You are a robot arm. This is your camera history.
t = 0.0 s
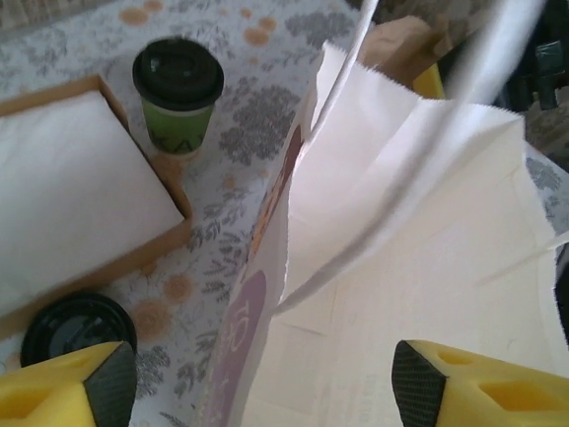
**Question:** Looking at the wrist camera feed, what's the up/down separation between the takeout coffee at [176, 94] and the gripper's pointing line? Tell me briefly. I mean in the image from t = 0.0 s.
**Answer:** 2.0 centimetres up relative to the gripper axis.

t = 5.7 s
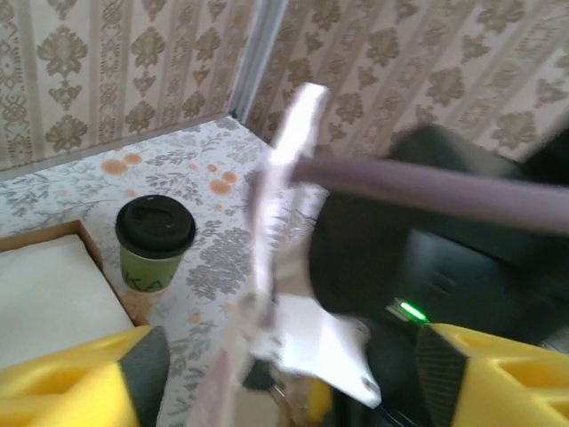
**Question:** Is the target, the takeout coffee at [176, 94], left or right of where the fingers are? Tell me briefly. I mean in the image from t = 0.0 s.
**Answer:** Left!

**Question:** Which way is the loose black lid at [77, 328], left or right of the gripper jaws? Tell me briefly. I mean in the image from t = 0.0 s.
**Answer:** Going by the photo, left.

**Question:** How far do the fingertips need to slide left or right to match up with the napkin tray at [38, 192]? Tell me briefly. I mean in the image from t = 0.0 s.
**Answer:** About 21.1 centimetres to the left.

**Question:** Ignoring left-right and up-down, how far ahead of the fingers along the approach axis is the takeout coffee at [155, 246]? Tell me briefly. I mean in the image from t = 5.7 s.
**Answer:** Roughly 24.6 centimetres.

